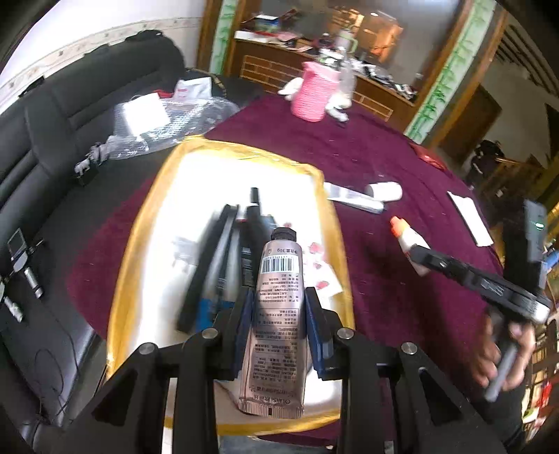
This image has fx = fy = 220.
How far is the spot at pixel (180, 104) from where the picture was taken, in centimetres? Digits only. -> 77.3
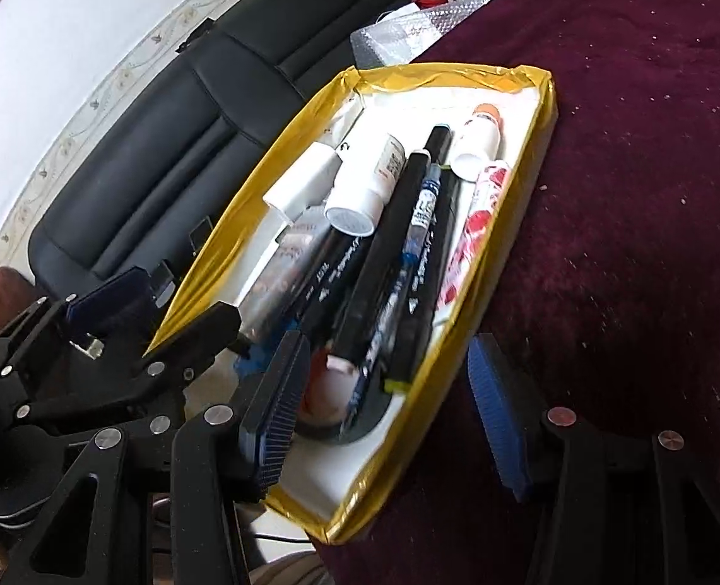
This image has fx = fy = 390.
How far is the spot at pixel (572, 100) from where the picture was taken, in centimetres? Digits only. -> 22.4
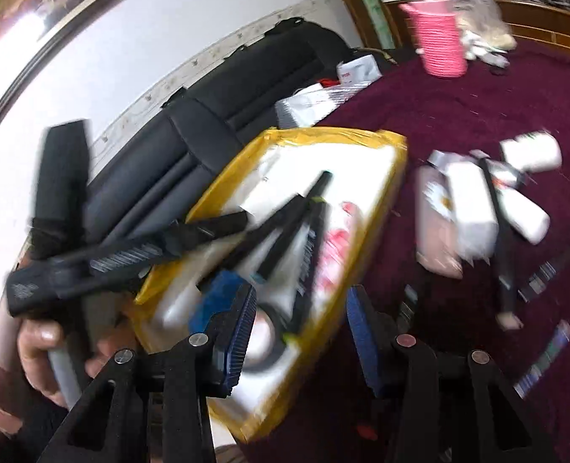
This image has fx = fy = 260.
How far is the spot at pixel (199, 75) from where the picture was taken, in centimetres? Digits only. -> 110.6
